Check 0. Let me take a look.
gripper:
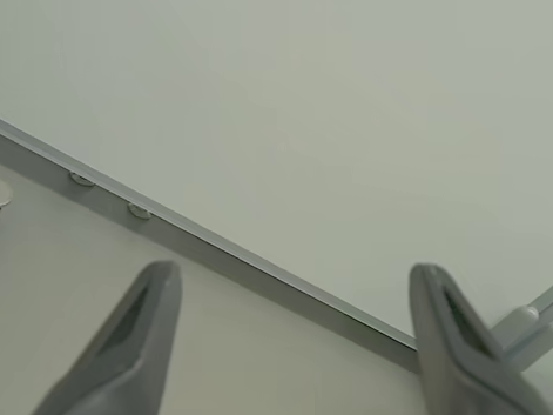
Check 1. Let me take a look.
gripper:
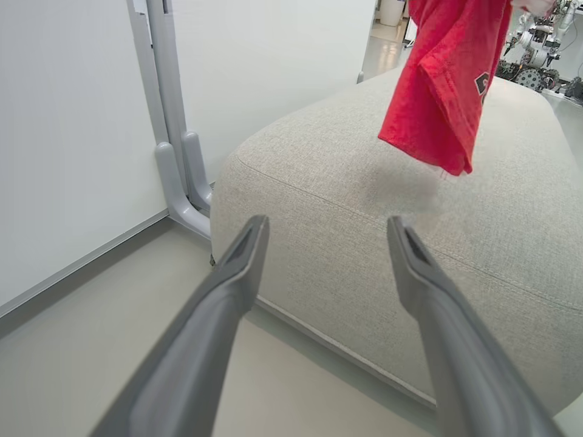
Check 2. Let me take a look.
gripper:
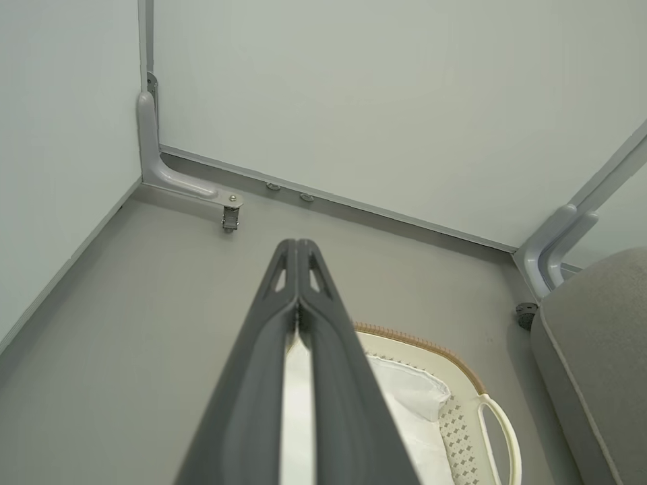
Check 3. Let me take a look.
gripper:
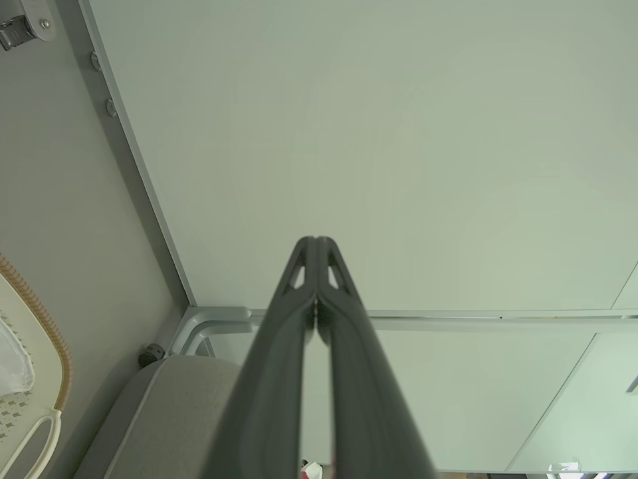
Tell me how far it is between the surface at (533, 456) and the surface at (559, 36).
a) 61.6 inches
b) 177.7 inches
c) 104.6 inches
a)

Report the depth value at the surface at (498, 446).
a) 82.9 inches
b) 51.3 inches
b)

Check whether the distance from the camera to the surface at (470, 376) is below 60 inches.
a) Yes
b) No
a)

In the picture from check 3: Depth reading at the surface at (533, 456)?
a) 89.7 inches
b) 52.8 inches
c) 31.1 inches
b)

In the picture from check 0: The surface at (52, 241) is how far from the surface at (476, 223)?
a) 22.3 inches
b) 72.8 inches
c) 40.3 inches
a)

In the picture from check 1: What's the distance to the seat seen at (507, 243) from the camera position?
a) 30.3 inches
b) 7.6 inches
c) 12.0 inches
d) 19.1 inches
c)

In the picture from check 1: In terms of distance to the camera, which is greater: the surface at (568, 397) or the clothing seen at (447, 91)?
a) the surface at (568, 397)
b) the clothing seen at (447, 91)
a)

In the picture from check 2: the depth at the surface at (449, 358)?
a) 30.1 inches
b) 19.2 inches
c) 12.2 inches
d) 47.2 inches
b)

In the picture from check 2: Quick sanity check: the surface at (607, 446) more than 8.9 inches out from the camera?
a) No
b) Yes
b)

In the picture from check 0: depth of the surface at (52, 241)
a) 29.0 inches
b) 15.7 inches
a)

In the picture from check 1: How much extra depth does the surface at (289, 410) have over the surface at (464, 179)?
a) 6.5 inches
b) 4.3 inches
b)

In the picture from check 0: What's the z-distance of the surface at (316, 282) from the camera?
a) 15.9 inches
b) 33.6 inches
b)

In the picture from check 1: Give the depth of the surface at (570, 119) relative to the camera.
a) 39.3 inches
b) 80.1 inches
b)

